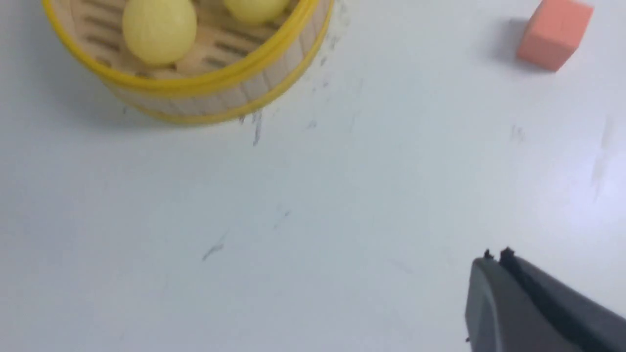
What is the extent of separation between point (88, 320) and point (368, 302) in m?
0.213

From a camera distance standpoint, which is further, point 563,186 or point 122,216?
point 122,216

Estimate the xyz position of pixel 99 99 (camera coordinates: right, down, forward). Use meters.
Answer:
(-0.191, -0.073, 0.382)

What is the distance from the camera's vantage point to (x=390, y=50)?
0.365 meters

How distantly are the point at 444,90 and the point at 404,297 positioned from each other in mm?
165

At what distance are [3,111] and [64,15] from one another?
0.386ft

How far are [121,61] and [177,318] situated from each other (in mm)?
201

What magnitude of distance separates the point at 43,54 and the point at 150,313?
25.1cm

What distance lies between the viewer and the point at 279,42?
0.305 metres

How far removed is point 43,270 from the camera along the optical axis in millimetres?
353

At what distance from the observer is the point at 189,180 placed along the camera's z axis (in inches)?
14.13

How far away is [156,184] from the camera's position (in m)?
0.361

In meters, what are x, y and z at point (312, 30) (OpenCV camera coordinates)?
(-0.007, -0.115, 0.333)

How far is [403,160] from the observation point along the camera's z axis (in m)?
0.346

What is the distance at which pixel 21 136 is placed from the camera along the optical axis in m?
0.382

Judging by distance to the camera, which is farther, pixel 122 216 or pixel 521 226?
pixel 122 216

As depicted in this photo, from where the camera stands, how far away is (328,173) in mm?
349

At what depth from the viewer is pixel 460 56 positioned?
0.358 metres

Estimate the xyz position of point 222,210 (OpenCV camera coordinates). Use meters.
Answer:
(-0.079, 0.021, 0.350)

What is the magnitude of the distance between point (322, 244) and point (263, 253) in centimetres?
4.5
